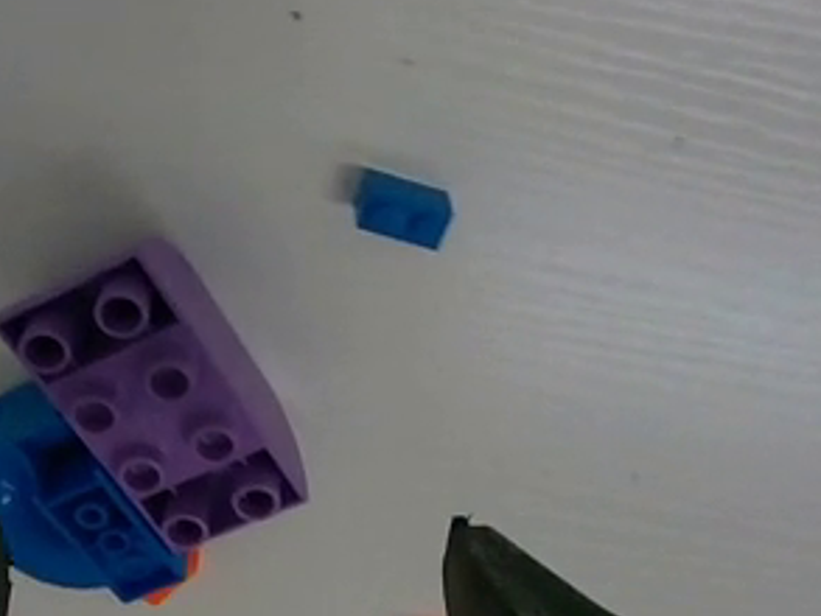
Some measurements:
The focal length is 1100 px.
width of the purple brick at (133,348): 0.034 m
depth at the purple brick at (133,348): 0.197 m
